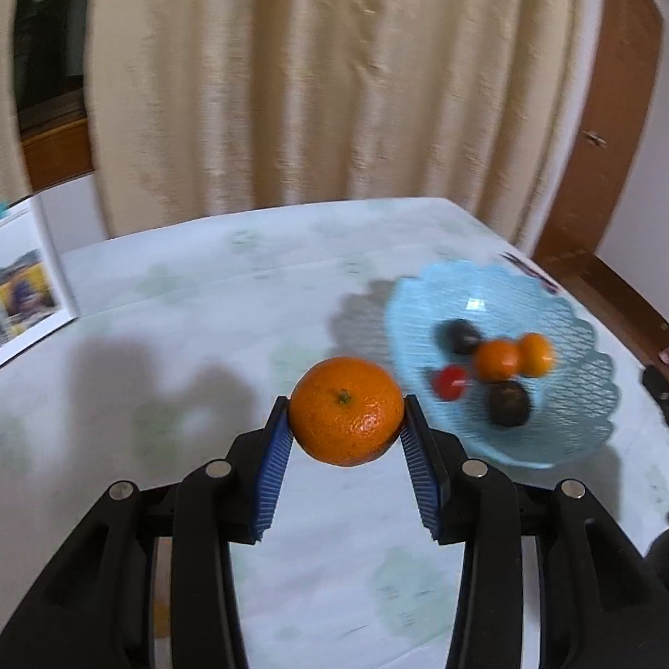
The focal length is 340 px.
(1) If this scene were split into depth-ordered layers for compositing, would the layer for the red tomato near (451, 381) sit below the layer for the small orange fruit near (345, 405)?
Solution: yes
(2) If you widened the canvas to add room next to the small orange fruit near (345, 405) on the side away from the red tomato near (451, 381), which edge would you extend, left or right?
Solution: left
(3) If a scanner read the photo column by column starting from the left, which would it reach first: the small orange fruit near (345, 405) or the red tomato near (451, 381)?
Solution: the small orange fruit
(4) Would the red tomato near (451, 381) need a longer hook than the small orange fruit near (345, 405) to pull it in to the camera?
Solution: yes
